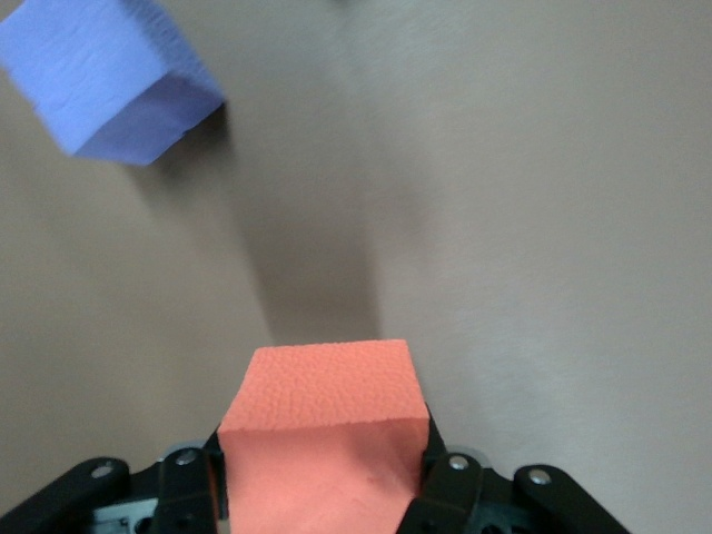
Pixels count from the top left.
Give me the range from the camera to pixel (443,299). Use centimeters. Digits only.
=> 23.4
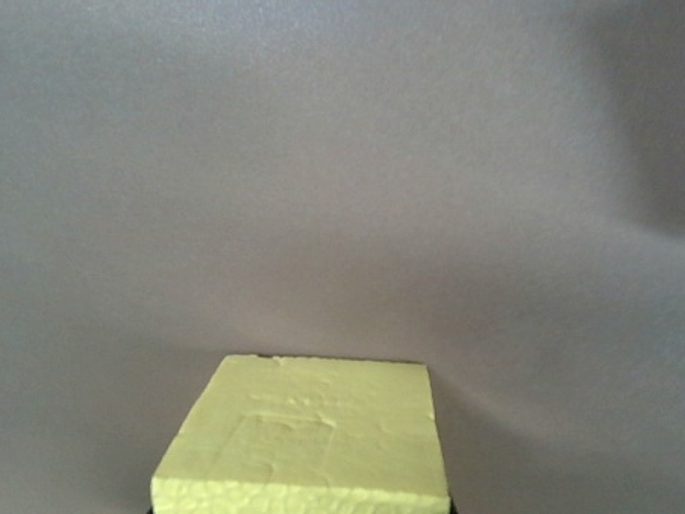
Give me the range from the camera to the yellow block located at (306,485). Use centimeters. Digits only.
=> 11.3
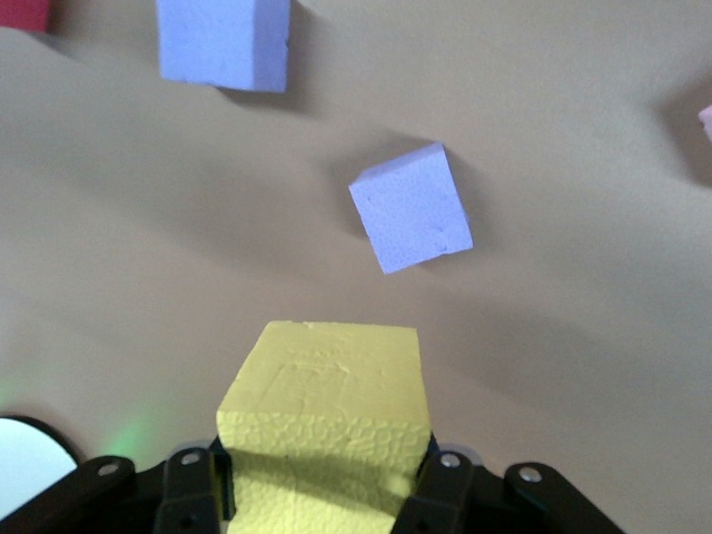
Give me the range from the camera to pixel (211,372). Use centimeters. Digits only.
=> 41.3
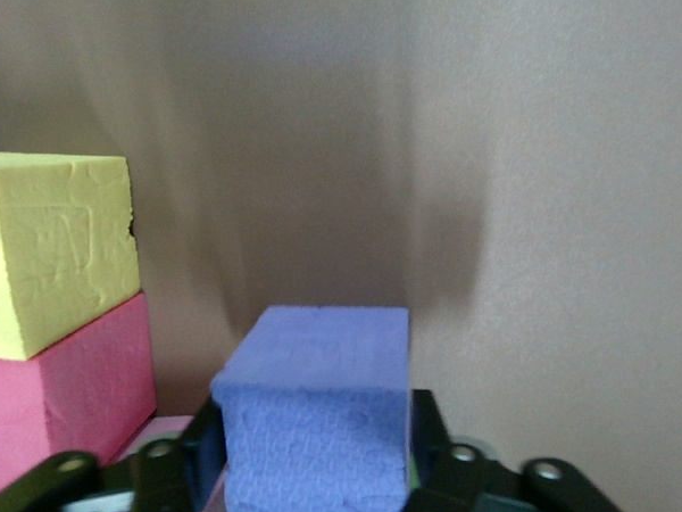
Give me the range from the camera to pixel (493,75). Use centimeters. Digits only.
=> 14.8
